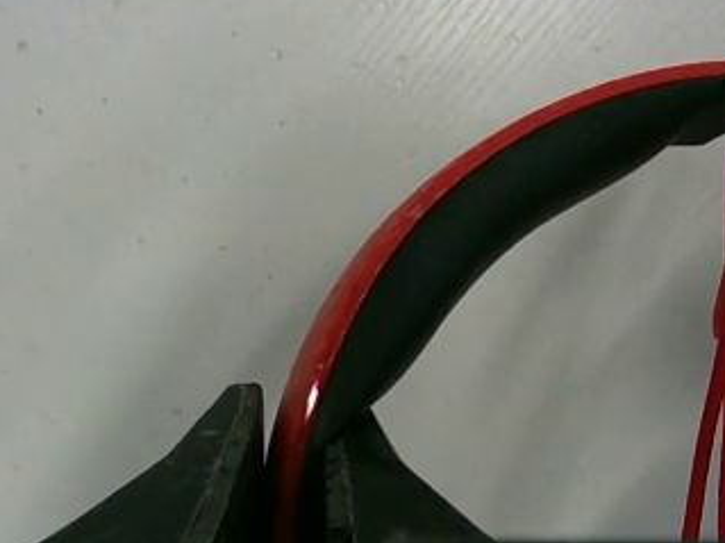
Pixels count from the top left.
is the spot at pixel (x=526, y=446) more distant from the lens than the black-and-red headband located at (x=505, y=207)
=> yes
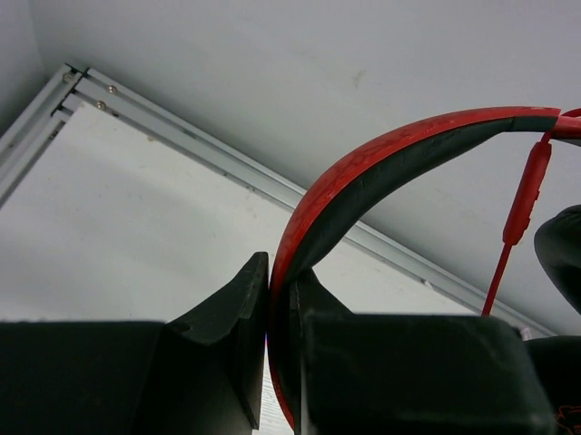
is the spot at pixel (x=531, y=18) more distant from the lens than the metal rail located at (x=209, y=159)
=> no
